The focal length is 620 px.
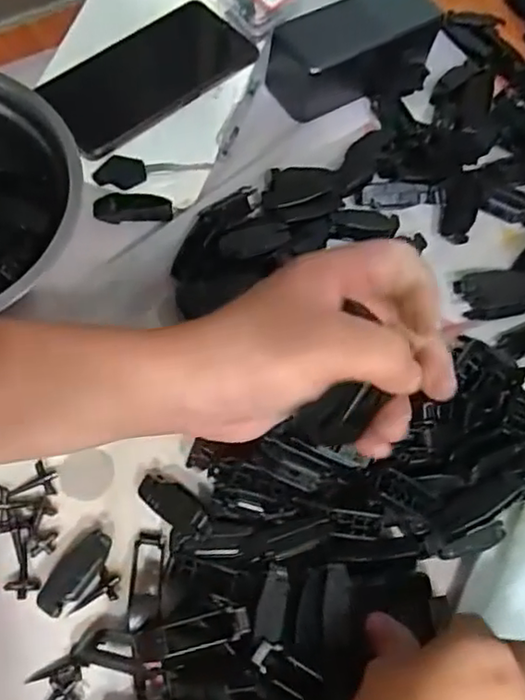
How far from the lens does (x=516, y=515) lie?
35.4cm

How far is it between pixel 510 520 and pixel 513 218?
227mm

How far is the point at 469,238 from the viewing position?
454mm

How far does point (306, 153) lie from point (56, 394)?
30.0cm

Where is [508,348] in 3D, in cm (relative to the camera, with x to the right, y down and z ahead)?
(15.9, 0.0, 41.6)

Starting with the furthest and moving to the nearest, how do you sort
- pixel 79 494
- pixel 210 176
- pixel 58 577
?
pixel 210 176 > pixel 79 494 > pixel 58 577

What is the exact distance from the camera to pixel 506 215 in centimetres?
47.1

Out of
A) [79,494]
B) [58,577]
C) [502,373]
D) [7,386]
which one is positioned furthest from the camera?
[502,373]

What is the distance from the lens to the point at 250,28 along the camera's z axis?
51.3cm

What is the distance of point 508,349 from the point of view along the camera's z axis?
1.364ft

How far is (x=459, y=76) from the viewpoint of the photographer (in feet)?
1.69

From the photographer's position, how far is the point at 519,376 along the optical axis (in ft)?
1.31

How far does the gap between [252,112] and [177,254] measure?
0.15 m

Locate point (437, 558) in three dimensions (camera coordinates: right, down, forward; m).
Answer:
(0.100, 0.120, 0.353)

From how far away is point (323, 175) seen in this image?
456 mm

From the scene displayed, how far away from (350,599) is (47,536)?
168mm

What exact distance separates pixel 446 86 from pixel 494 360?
239mm

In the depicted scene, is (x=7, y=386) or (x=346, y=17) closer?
(x=7, y=386)

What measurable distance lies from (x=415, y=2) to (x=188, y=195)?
226 millimetres

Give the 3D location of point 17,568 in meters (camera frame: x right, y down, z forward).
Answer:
(-0.133, 0.119, 0.319)

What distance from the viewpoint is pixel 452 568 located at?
0.35m

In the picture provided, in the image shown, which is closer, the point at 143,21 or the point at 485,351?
the point at 485,351

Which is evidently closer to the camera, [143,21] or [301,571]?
[301,571]
